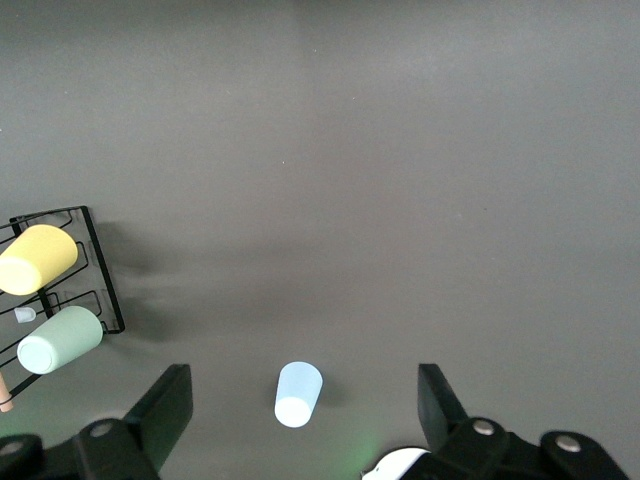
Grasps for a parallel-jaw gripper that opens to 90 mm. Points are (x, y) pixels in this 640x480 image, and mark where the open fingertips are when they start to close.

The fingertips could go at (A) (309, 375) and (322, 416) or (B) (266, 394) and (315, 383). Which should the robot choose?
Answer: B

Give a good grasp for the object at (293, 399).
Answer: [[270, 393], [320, 405]]

